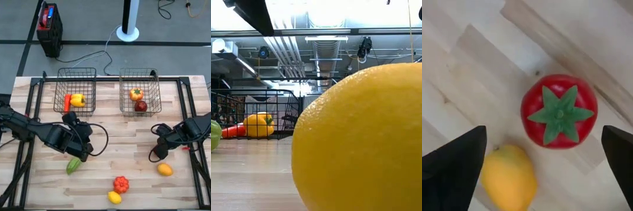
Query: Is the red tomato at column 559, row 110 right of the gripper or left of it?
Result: For alignment with the red tomato at column 559, row 110, the direction of travel is right.
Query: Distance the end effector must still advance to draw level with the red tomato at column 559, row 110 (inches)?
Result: The approach depth from the fingertips to the red tomato at column 559, row 110 is about 1.9 inches.
